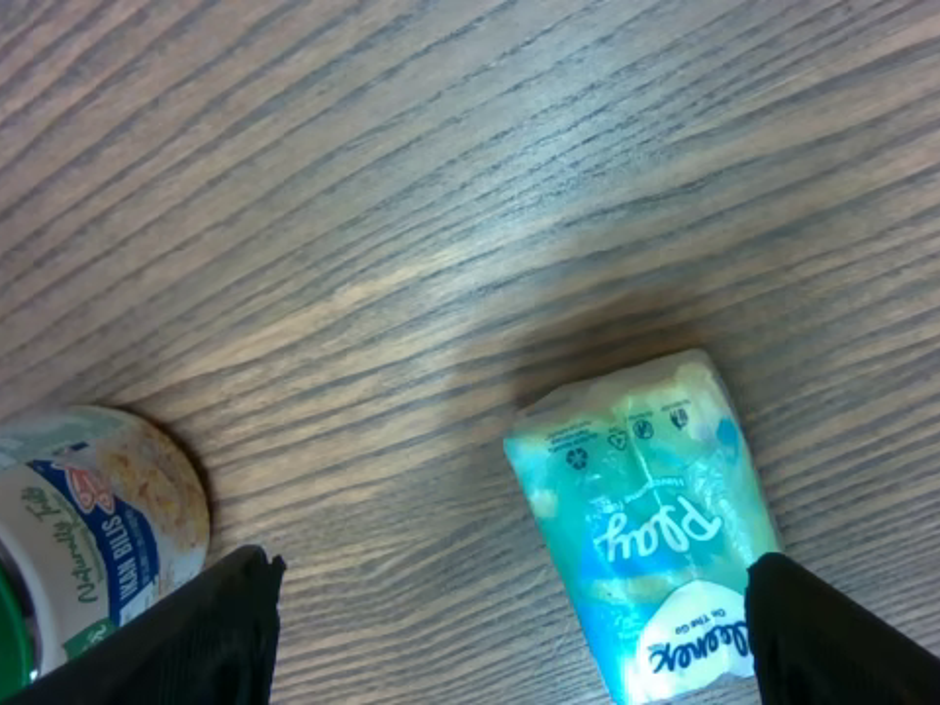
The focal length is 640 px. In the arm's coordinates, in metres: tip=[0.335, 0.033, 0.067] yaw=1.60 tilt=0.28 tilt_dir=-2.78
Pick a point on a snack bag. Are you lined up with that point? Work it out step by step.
Snack bag: pixel (627, 449)
Spot straight below the gripper: (549, 474)
Error right in the picture ≈ 0.017 m
Error up in the picture ≈ 0.006 m
Picture right, in the arm's axes = (cos(yaw), sin(yaw)) = (cos(1.60), sin(1.60)) = (-0.029, 1.000)
Picture up, in the arm's axes = (-sin(yaw), cos(yaw)) = (-1.000, -0.029)
Move = error right × picture right + error up × picture up = 0.017 × (-0.029, 1.000) + 0.006 × (-1.000, -0.029) = (-0.006, 0.017) m
Target = tip + move = (0.335, 0.033) + (-0.006, 0.017) = (0.329, 0.050) m
Distance to move = √((-0.006)² + 0.017²) = 0.018 m
Lined up (within 0.02 m)? 0.018 < 0.02, so yes
